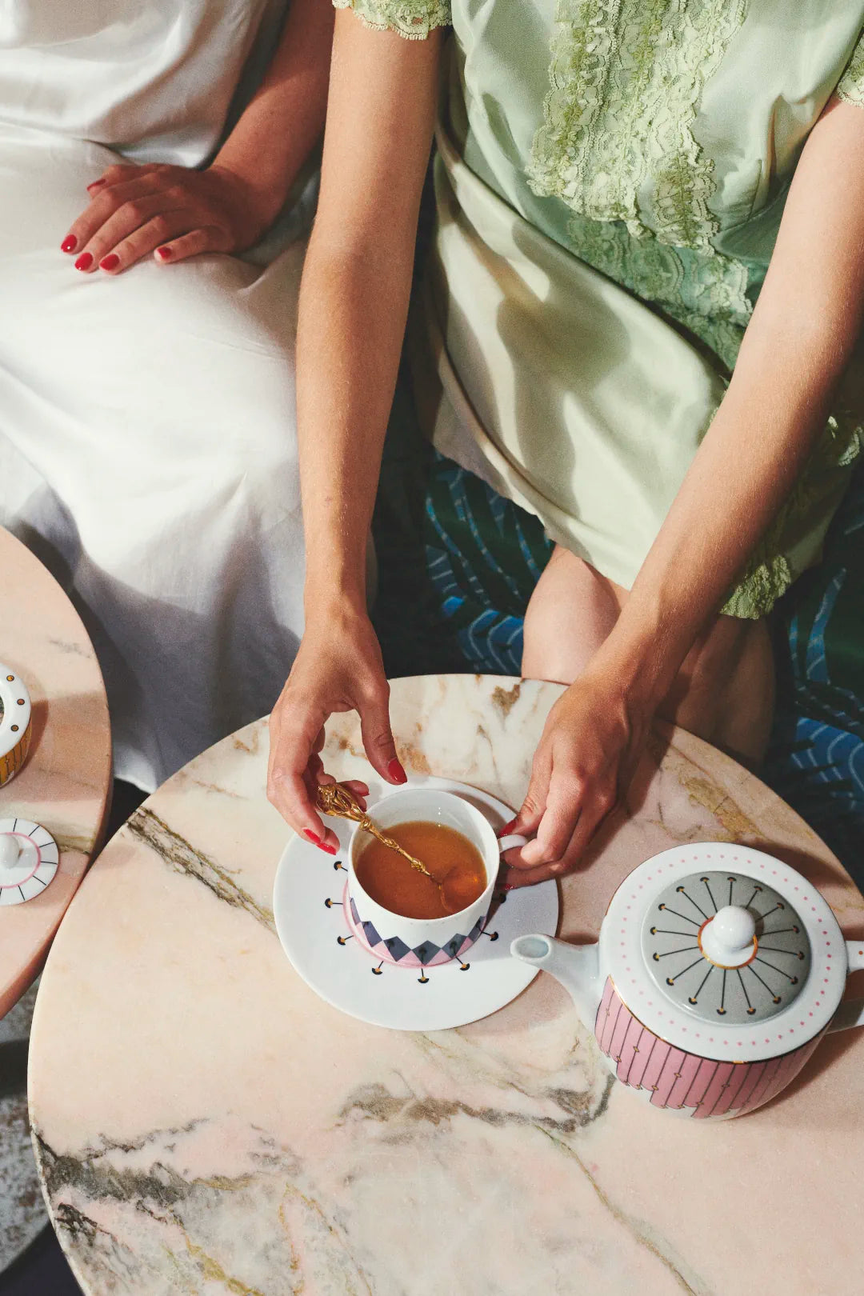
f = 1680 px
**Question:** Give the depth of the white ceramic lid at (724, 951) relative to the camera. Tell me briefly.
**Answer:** The depth is 79.8 cm.

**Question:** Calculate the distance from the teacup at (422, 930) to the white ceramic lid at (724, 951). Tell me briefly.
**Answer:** Close to 16.2 cm.

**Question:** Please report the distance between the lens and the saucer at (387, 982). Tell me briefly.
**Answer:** Looks like 90.9 cm.

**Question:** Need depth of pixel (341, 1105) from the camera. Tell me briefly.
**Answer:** Pixel (341, 1105) sits about 87.3 cm away.

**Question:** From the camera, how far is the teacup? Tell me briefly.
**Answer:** Somewhere near 87.4 cm.

